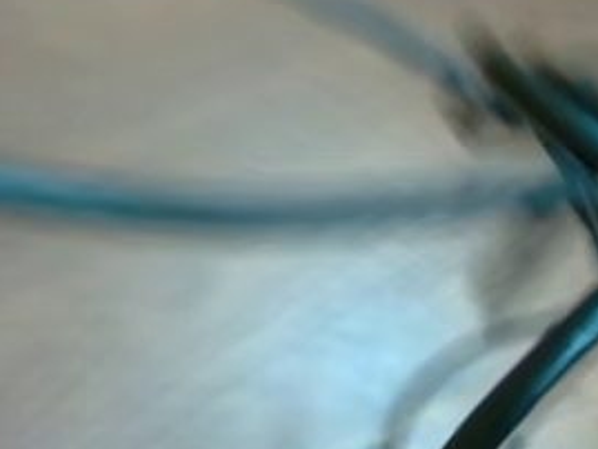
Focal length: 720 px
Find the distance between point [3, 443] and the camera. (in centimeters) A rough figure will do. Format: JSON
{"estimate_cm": 39}
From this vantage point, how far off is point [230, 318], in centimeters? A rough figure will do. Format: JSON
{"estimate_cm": 42}
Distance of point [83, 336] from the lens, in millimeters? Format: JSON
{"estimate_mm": 412}
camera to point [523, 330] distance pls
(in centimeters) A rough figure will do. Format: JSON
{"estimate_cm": 41}
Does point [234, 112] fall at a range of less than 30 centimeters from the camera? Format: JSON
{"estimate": false}
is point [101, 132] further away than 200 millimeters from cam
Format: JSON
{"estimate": true}
